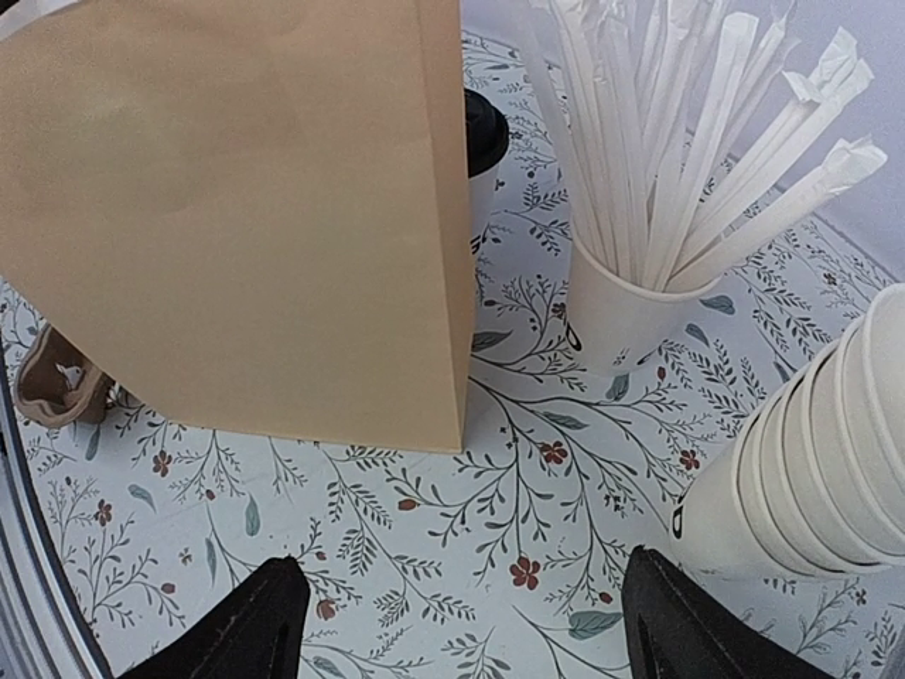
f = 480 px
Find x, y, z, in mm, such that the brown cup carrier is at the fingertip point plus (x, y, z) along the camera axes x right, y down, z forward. (-329, -8, 214)
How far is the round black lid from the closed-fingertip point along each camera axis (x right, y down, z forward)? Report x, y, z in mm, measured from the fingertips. (17, -178, 174)
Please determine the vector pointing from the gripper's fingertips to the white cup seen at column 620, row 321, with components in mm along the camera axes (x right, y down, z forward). (85, -60, 150)
